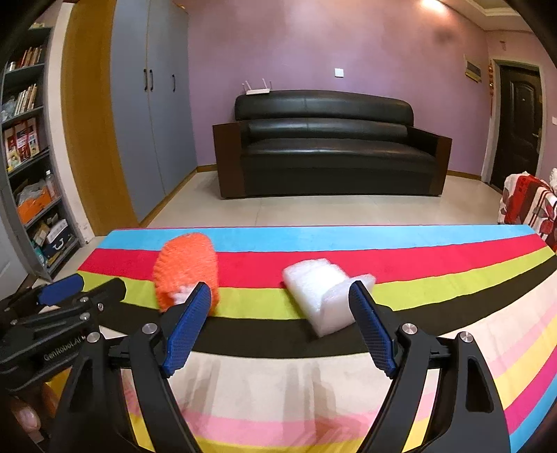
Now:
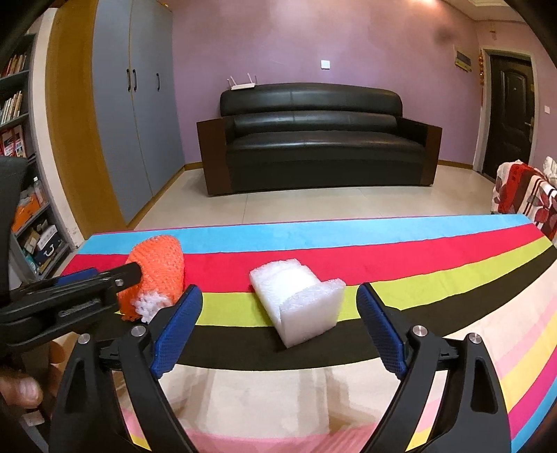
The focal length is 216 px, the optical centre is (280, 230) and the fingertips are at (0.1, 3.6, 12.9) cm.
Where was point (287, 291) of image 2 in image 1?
[321, 286]
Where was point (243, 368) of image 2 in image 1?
[275, 357]
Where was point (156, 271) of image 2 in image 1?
[196, 266]
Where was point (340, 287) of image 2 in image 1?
[371, 281]
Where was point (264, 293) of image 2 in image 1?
[300, 288]
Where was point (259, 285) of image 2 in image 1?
[294, 281]
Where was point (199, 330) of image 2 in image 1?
[234, 322]
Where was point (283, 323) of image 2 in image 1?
[322, 314]
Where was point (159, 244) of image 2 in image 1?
[193, 240]
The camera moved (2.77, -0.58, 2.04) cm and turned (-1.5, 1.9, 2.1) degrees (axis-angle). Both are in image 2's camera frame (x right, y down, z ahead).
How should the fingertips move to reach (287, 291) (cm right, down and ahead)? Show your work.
In image 1: (321, 286)
Lens distortion: too large to triangulate
Depth ≈ 17.3 cm
Right of the camera ≈ 0.6 cm
Down from the camera ≈ 5.1 cm
Offset = (right, down, depth) - fingertips = (0.6, 5.1, 17.3) - (0.1, 3.6, 12.9) = (0.5, 1.5, 4.4) cm
Would the fingertips close on that exact spot? no
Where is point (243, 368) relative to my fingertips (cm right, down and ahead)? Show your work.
In image 1: (275, 357)
Lens distortion: too large to triangulate
Depth ≈ 14.9 cm
Right of the camera ≈ -3.0 cm
Down from the camera ≈ 11.4 cm
Offset = (right, down, depth) - fingertips = (-3.0, 11.4, 14.9) - (0.1, 3.6, 12.9) = (-3.1, 7.8, 2.0) cm
Would the fingertips close on that exact spot? no
